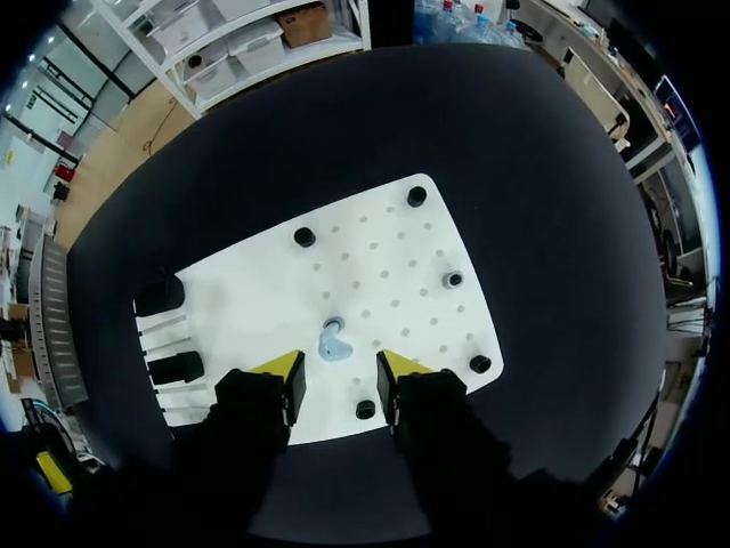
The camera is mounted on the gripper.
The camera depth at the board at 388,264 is 0.155 m.
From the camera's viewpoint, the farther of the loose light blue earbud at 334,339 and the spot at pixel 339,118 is the spot at pixel 339,118.
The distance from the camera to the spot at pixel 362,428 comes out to 0.137 m.
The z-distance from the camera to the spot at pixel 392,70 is 0.194 m.
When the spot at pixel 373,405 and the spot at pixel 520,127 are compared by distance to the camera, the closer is the spot at pixel 373,405.
